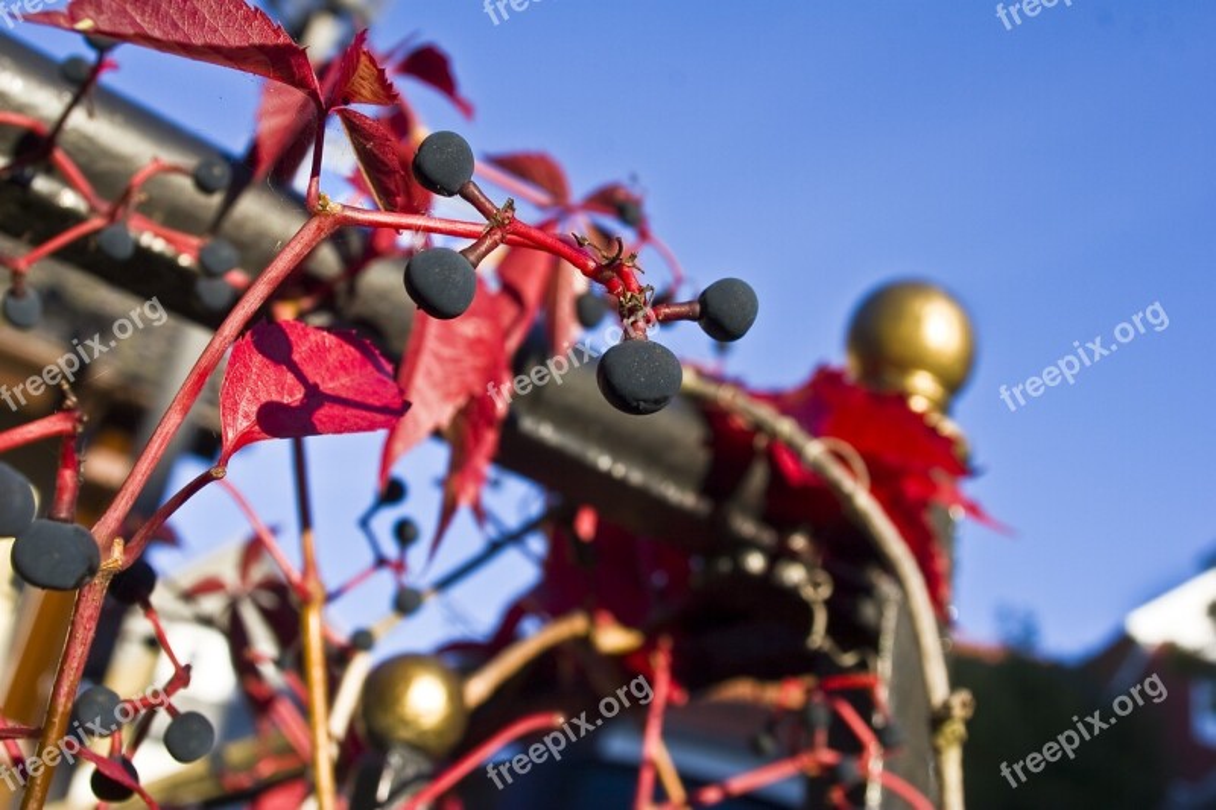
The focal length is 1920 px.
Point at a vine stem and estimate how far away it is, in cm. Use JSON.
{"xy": [140, 480], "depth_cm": 19.5}
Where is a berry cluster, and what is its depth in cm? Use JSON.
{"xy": [627, 360], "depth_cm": 19.5}
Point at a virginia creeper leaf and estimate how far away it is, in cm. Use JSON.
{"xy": [304, 386], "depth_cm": 22.1}
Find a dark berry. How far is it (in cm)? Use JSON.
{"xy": [55, 555], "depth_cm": 18.9}
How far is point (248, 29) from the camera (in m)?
0.199
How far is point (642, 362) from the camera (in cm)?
19.5
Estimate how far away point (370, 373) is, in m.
0.224
